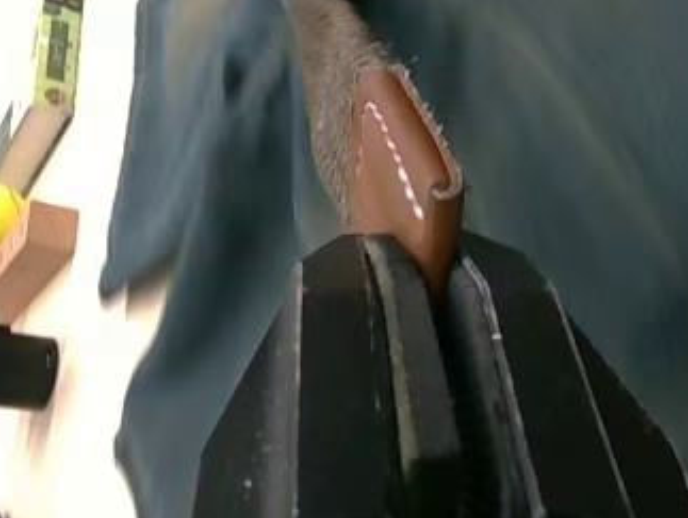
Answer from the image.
camera range to the point at (x=154, y=239) (mm)	393
camera range to the point at (x=531, y=431) (mm)	62
camera range to the point at (x=45, y=425) (mm)	544
camera range to the point at (x=561, y=374) (mm)	66
camera range to the point at (x=28, y=167) (mm)	702
